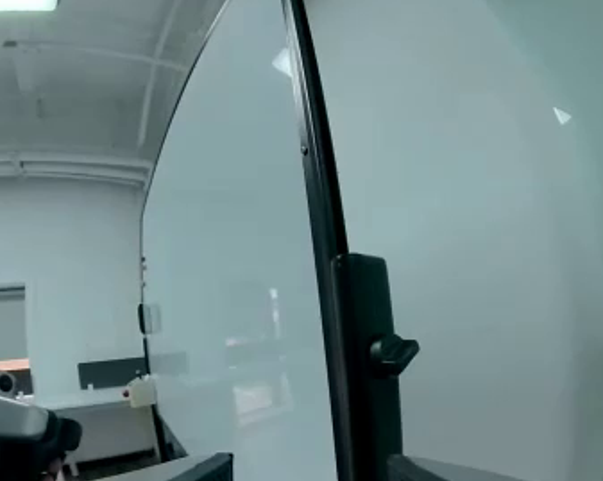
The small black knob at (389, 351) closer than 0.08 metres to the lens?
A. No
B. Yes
A
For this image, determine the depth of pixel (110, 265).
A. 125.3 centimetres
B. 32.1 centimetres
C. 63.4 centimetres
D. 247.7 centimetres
D
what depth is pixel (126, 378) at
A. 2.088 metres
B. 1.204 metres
A
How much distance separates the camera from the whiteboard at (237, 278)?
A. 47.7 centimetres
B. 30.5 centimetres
B
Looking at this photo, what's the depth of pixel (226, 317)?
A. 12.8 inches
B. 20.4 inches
A
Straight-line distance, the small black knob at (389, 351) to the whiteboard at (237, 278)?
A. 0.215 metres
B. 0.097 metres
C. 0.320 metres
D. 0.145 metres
A
